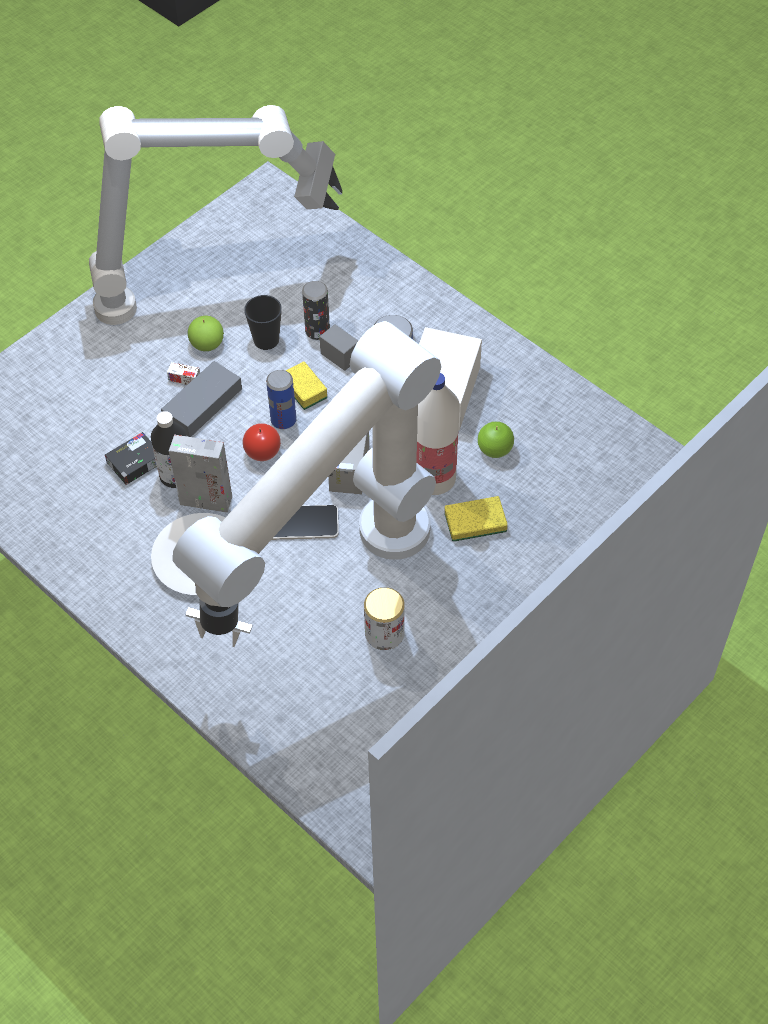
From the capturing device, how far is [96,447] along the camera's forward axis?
3164mm

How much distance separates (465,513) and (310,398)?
16.52 inches

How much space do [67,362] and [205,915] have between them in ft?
4.009

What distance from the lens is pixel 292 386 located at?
309.4 centimetres

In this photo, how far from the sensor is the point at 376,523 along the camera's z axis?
9.800 feet

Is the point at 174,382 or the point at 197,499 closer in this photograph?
the point at 197,499

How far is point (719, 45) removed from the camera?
16.241 ft

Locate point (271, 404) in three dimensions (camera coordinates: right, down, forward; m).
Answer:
(-0.225, -0.215, 3.124)

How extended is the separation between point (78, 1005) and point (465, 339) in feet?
5.262

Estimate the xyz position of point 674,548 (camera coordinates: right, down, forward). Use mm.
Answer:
(501, 63, 2696)

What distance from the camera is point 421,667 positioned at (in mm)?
2873

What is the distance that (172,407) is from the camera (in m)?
3.171

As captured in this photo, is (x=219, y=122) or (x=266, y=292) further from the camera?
(x=266, y=292)

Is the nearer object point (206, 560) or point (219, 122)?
point (206, 560)

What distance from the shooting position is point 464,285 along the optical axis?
438.8 cm

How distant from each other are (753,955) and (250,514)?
1.562 metres

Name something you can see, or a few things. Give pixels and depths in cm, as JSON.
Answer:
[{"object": "can", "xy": [384, 618], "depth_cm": 280.5}, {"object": "box", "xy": [182, 373], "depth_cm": 322.9}]

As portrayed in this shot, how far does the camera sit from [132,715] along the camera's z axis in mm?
3643
